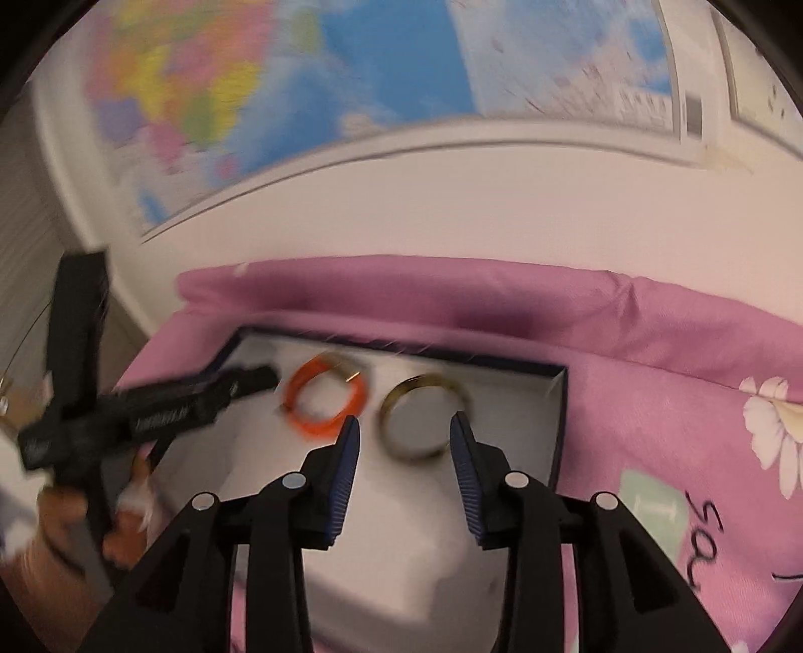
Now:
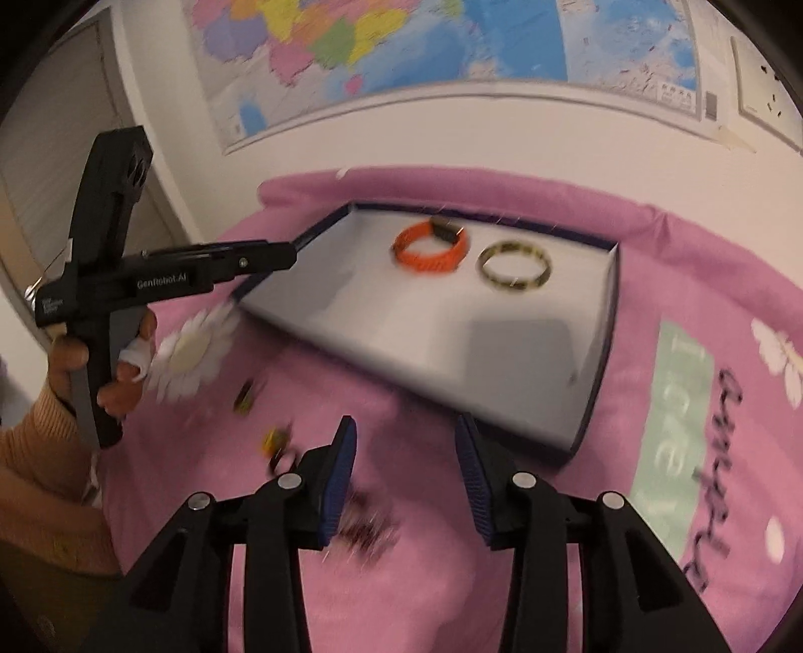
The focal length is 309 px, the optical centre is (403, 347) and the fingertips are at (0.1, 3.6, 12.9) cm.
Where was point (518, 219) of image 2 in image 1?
[425, 347]
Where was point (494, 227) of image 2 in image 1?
[398, 357]
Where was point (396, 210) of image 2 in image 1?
[288, 335]
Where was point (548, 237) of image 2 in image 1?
[467, 366]
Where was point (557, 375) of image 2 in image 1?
[474, 582]
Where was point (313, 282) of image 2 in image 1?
[209, 452]
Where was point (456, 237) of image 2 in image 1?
[352, 382]
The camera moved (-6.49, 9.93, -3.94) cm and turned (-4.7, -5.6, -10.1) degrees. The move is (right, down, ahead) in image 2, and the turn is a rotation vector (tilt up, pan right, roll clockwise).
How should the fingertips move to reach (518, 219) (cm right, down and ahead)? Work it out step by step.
In image 1: (425, 347)
Lens distortion: too large to triangulate
Depth ≈ 24.0 cm
Right of the camera ≈ 10.0 cm
Down from the camera ≈ -11.2 cm
Offset = (right, down, depth) - fingertips = (10.0, -11.2, 24.0) - (0.1, 3.6, 12.9) = (9.9, -14.8, 11.1) cm
If I closed now, would that point be between the fingertips? no
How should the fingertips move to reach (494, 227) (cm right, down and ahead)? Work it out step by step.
In image 1: (398, 357)
Lens distortion: too large to triangulate
Depth ≈ 25.8 cm
Right of the camera ≈ 8.2 cm
Down from the camera ≈ -10.9 cm
Offset = (right, down, depth) - fingertips = (8.2, -10.9, 25.8) - (0.1, 3.6, 12.9) = (8.1, -14.5, 12.9) cm
If I closed now, would that point be between the fingertips? no
